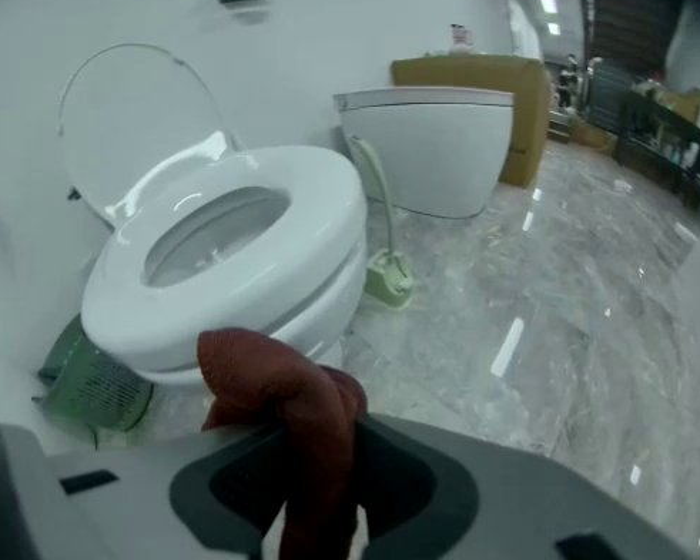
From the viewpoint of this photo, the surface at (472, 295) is 58.6 centimetres away.
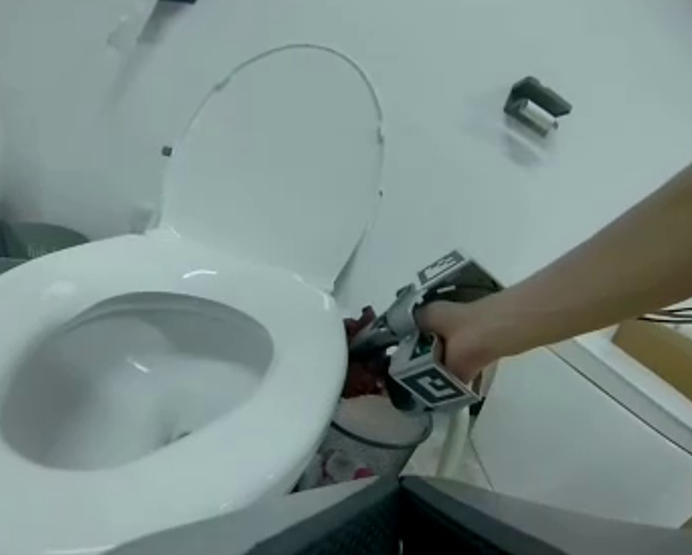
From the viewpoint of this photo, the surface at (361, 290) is 94.4 centimetres away.
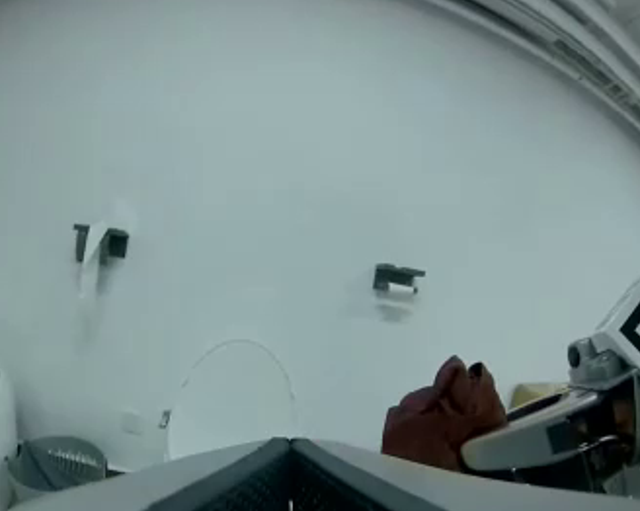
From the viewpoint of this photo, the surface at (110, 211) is 96.9 centimetres away.
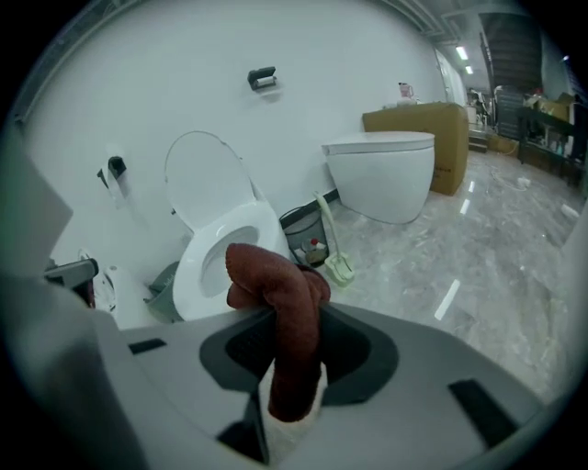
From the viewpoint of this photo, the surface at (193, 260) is 38.6 centimetres away.
